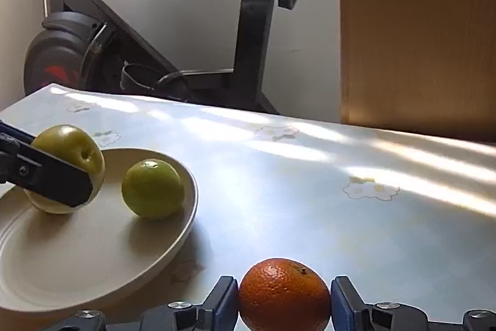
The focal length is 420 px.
Input: Which one is closer up, the small orange seen at (x=283, y=299) or the beige plate seen at (x=29, y=261)?
(a) the small orange
(b) the beige plate
Output: a
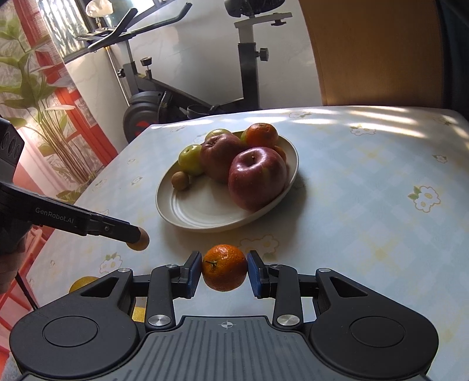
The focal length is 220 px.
Input: Which one is closer up, the plate seen at (x=205, y=208) or the exercise bike seen at (x=155, y=102)?
(a) the plate
(b) the exercise bike
Output: a
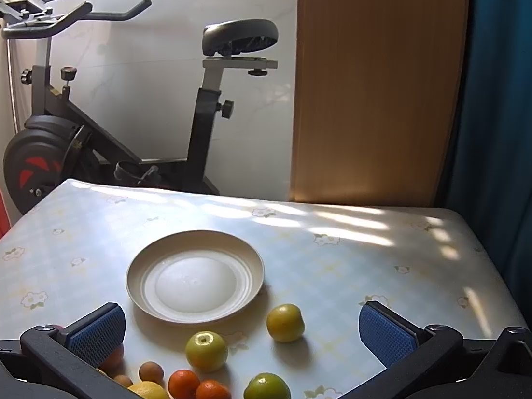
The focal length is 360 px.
Input: Which one is closer up, the lemon seen at (x=144, y=387) or the exercise bike seen at (x=61, y=143)?
(a) the lemon
(b) the exercise bike
Output: a
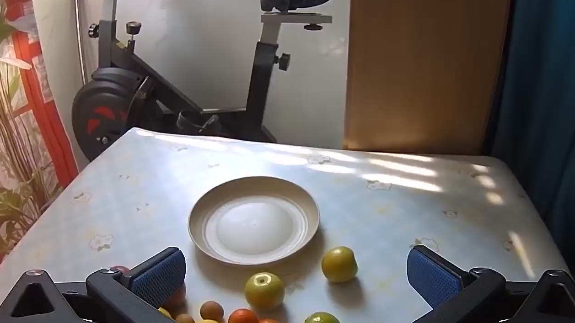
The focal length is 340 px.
Input: Which one is closer up, the shallow cream plate seen at (x=260, y=219) or the exercise bike seen at (x=125, y=93)?
(a) the exercise bike
(b) the shallow cream plate
Output: b
